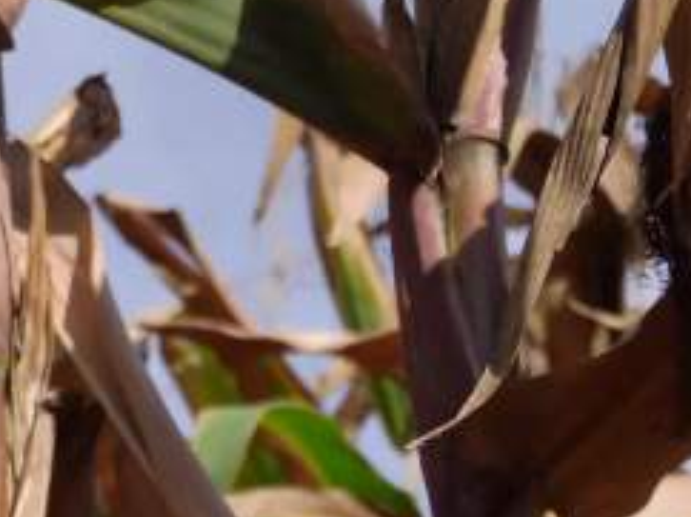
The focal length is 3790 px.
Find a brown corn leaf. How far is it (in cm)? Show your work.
Pixel: (286, 344)
Edges: (144, 327), (401, 352)
Size in pixels = sqrt((401 - 144)^2 + (352 - 327)^2) = 258 px
True size ≈ 15.6 cm
Distance = focal length * true size / size in pixels = 3790 * 15.6 / 258 = 229.2 cm
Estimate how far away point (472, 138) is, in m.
1.823
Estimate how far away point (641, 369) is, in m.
1.688
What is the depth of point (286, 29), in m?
1.849
